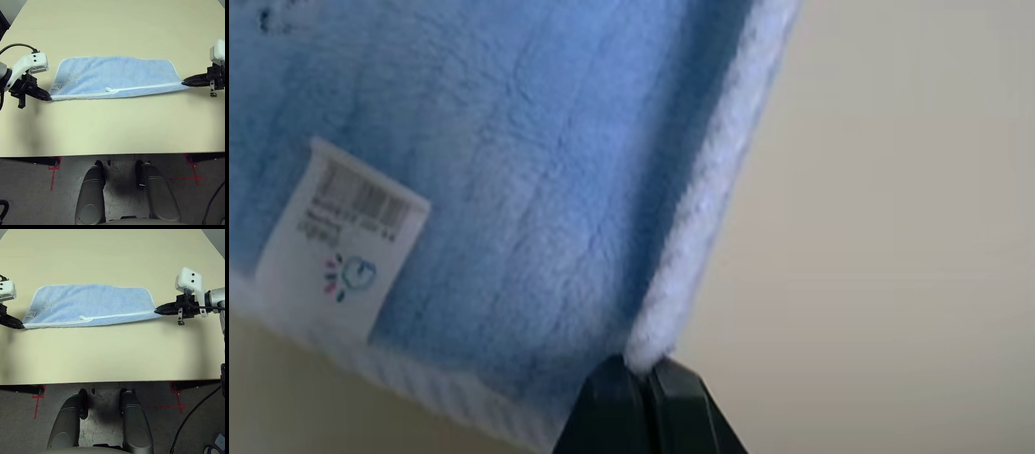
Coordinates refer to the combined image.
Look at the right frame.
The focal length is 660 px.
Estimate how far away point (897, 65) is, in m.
0.137
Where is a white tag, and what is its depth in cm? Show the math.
Position in the image: (344, 241)
Edge pixels: (298, 325), (374, 169)
Span in the image = √((374 - 298)² + (325 - 169)²) = 174 px
Physical span ≈ 3.0 cm
Depth = focal length · physical span / span in the image = 660 · 3.0 / 174 = 11.4 cm
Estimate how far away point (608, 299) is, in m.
0.117
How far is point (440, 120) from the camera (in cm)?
11.3
